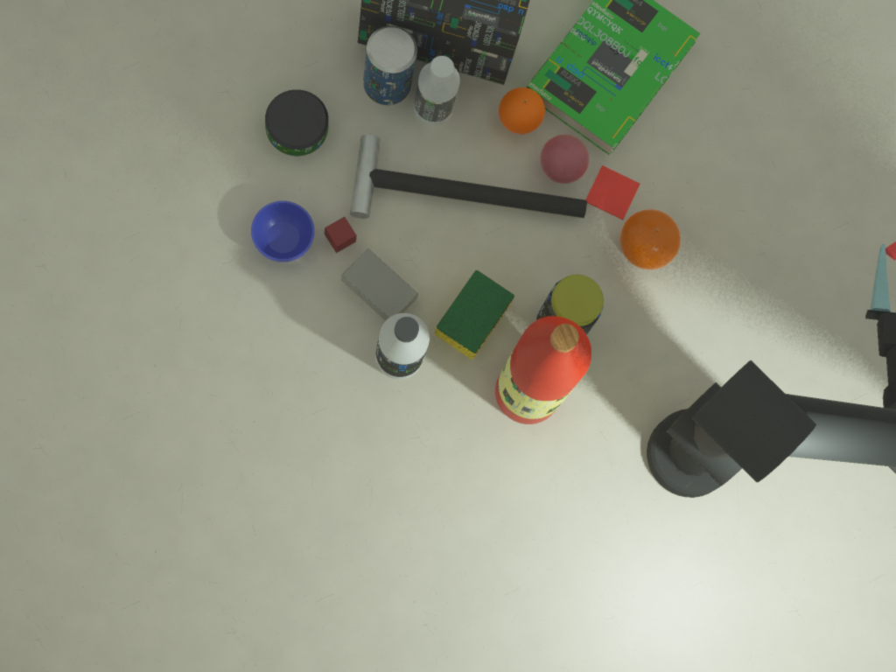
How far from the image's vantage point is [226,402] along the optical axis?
7.026 feet

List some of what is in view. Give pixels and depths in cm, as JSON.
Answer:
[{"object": "can", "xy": [297, 122], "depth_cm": 220.4}, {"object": "block", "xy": [340, 234], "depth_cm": 217.7}]

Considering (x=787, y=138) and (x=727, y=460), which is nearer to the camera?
(x=727, y=460)

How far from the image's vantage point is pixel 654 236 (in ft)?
7.12

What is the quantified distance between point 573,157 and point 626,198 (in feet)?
0.36

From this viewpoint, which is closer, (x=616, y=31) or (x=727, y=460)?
(x=727, y=460)

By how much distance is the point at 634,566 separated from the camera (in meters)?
2.14

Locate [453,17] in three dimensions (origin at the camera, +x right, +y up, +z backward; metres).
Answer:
(0.007, 0.409, -2.119)

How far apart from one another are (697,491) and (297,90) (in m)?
0.75

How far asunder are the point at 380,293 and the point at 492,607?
432 mm

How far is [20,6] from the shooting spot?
7.361ft

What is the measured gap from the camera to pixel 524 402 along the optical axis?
6.740ft

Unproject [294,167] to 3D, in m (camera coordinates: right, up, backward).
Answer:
(-0.207, 0.227, -2.225)

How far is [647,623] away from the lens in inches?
83.63

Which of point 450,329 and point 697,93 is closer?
point 450,329

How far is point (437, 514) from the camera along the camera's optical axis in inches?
83.97

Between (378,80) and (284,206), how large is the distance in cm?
20.7

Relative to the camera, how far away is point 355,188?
220.4 cm
